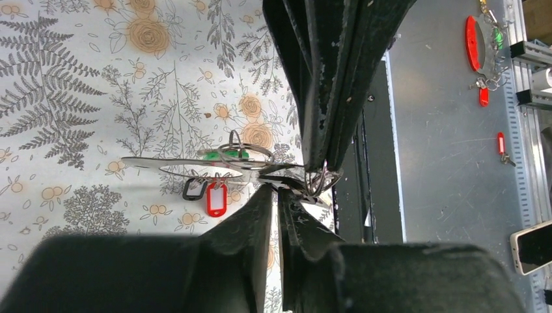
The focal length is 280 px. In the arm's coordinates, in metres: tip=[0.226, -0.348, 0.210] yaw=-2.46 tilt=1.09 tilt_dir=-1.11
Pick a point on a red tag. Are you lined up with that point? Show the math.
Red tag: pixel (217, 199)
Spot straight below the gripper: (211, 202)
Gap right in the picture ≈ 0.006 m
Gap up in the picture ≈ 0.004 m
Picture right, in the arm's axes = (cos(yaw), sin(yaw)) = (cos(-2.46), sin(-2.46)) = (-0.777, -0.630)
Picture up, in the arm's axes = (-sin(yaw), cos(yaw)) = (0.630, -0.777)
Move = gap right × picture right + gap up × picture up = 0.006 × (-0.777, -0.630) + 0.004 × (0.630, -0.777) = (-0.002, -0.007) m
Goal = tip + move = (0.226, -0.348) + (-0.002, -0.007) = (0.224, -0.355) m
Length of the move = √((-0.002)² + (-0.007)²) = 0.007 m
Lined up (within 0.02 m)? 0.007 < 0.02, so yes
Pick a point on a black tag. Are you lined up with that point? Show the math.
Black tag: pixel (196, 192)
Spot straight below the gripper: (211, 202)
Gap right in the picture ≈ -0.018 m
Gap up in the picture ≈ 0.012 m
Picture right, in the arm's axes = (cos(yaw), sin(yaw)) = (cos(-2.46), sin(-2.46)) = (-0.777, -0.630)
Picture up, in the arm's axes = (-sin(yaw), cos(yaw)) = (0.630, -0.777)
Move = gap right × picture right + gap up × picture up = -0.018 × (-0.777, -0.630) + 0.012 × (0.630, -0.777) = (0.022, 0.002) m
Goal = tip + move = (0.226, -0.348) + (0.022, 0.002) = (0.248, -0.346) m
Length of the move = √(0.022² + 0.002²) = 0.022 m
Lined up (within 0.02 m)? 0.022 ≥ 0.02, so no
